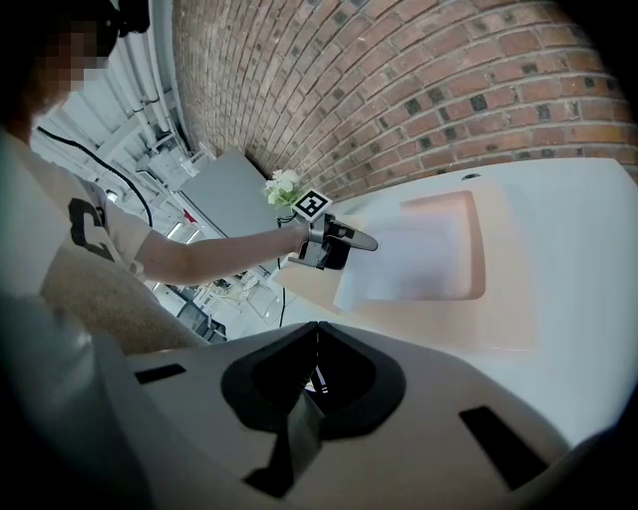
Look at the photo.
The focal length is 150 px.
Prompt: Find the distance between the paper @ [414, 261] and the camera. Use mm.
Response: 264

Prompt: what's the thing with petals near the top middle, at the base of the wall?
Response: it's a bunch of white flowers with some green leaves.

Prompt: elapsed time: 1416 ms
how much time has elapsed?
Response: 1416 ms have elapsed.

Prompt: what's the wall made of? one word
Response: brick

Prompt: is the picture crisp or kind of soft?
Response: it's kind of soft and hazy, with dark corners around the edges.

